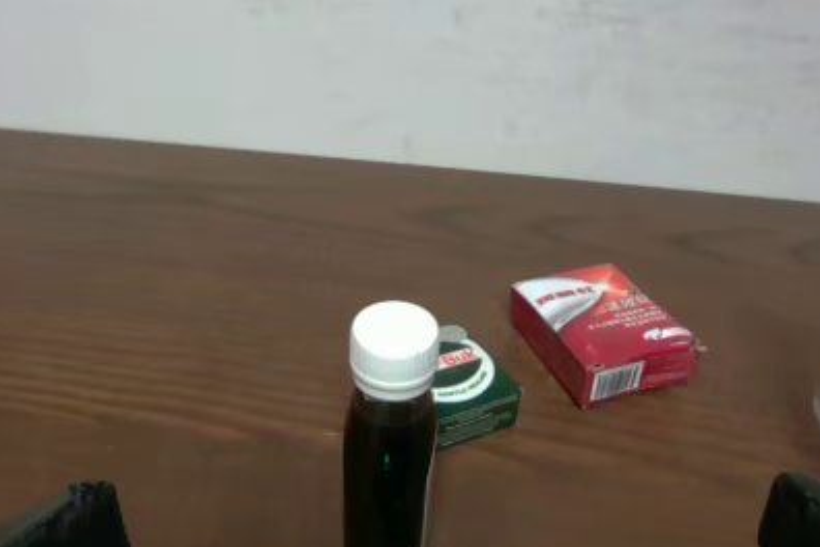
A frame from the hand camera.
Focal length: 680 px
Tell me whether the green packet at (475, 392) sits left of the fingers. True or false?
false

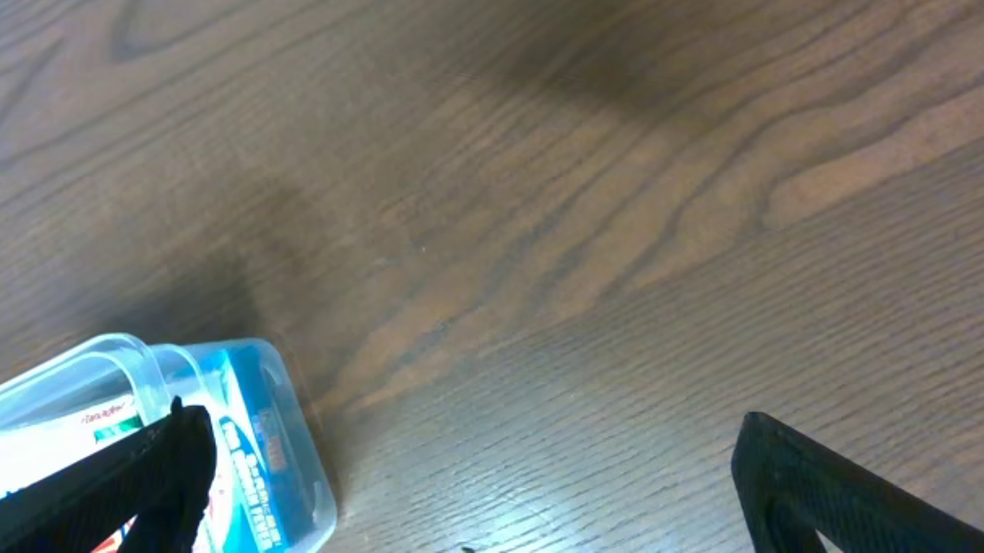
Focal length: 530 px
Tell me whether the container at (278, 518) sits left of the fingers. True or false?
true

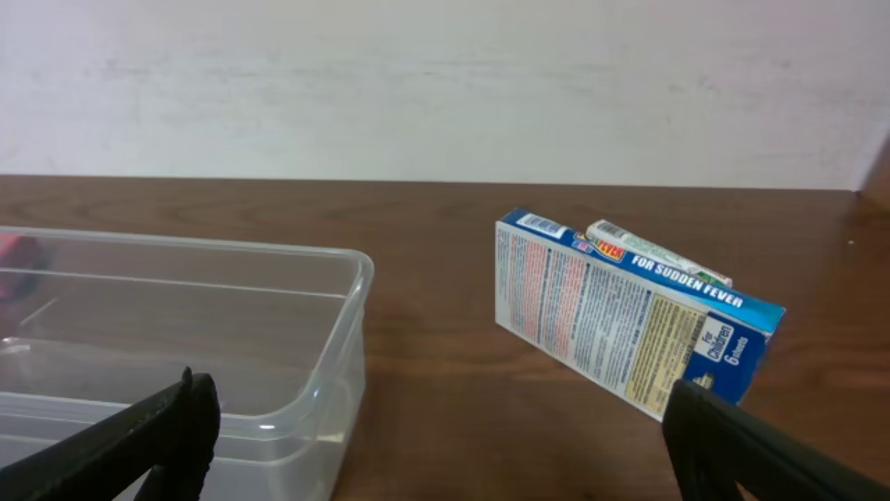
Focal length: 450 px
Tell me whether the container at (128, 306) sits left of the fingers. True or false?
true

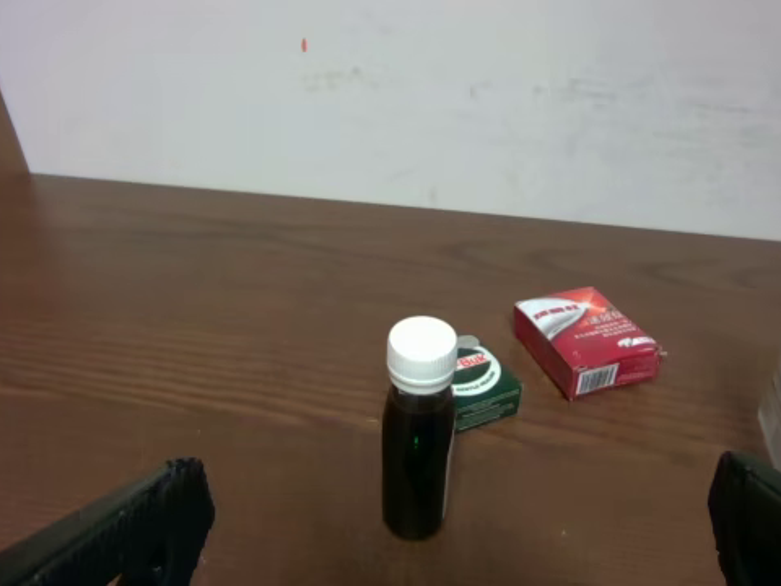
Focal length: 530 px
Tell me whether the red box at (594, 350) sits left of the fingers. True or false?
false

